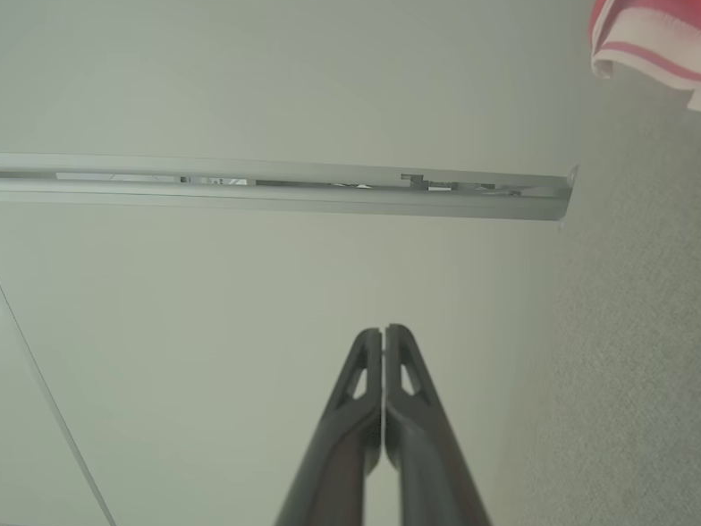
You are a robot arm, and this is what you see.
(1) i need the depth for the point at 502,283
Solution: Looks like 772 mm.
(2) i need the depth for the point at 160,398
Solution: Looks like 1005 mm.
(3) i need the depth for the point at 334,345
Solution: Looks like 876 mm.
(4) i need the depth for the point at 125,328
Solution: Looks like 927 mm.
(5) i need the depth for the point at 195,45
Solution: Looks like 676 mm.
